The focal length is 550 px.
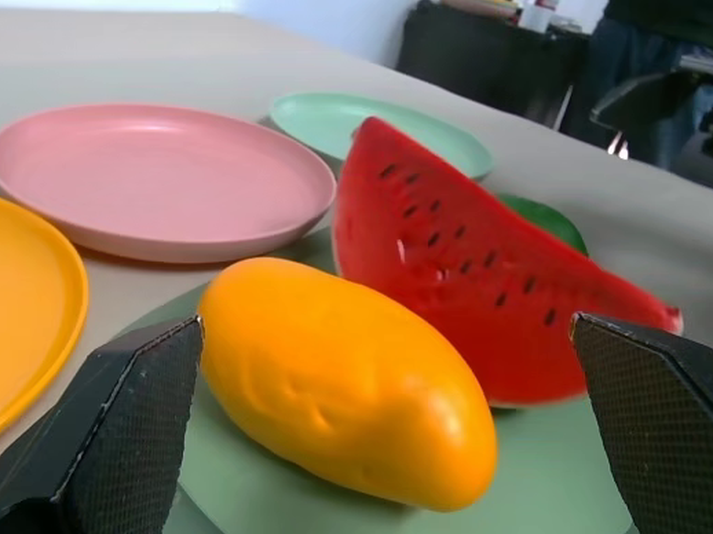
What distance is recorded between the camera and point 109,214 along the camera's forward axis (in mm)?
276

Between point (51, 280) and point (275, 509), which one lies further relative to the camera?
point (51, 280)

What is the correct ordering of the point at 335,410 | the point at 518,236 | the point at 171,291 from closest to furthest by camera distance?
1. the point at 335,410
2. the point at 518,236
3. the point at 171,291

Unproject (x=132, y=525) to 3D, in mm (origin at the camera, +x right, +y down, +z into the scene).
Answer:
(-29, 33, 68)

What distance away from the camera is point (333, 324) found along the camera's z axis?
0.498ft

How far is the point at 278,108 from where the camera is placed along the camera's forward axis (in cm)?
47.6

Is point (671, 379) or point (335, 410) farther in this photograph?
point (335, 410)

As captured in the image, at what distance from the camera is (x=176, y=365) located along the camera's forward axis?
87 mm

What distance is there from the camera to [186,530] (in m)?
0.142

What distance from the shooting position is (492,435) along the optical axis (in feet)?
0.466

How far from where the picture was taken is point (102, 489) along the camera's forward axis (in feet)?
0.198

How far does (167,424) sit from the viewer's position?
0.080m

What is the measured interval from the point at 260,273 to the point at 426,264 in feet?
0.209

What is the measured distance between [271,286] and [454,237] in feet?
0.239

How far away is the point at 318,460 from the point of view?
0.453ft

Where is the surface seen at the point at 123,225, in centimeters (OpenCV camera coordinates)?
(-11.7, -2.1, 27.0)

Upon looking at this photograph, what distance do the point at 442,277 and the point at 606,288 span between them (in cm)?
5.4

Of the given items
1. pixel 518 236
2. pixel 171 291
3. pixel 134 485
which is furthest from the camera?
pixel 171 291

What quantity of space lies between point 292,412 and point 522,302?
0.288 feet

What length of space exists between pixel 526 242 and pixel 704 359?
0.113 m

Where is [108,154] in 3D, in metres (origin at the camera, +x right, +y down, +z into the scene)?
(-0.154, -0.070, 0.334)

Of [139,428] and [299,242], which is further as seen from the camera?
[299,242]

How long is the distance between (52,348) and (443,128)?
412mm
